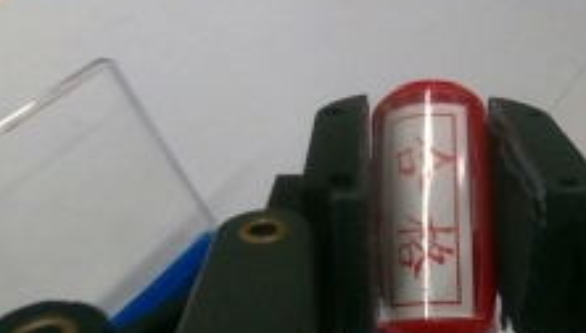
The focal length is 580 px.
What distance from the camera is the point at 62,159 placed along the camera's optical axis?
0.300 metres

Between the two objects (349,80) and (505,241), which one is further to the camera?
(349,80)

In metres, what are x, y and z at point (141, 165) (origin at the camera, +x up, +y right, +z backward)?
(0.000, -0.072, -0.296)

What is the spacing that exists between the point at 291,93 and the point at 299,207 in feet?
0.757

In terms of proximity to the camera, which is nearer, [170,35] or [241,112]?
[241,112]

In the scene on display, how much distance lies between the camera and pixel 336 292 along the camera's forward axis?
8.7cm

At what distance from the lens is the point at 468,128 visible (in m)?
0.104

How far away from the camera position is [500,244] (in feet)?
0.316

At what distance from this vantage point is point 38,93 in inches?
12.87

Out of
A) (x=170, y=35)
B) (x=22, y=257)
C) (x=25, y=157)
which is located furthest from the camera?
(x=170, y=35)

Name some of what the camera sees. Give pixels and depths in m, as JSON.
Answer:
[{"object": "stamp", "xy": [431, 212], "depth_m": 0.098}]

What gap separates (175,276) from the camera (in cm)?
24.0

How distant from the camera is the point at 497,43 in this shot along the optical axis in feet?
1.081

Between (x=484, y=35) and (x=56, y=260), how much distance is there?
0.256m

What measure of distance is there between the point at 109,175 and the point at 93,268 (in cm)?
4.9

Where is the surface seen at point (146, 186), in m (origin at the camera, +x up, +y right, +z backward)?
(-0.010, -0.068, -0.288)

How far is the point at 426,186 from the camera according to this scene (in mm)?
100

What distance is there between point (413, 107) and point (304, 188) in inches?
1.25
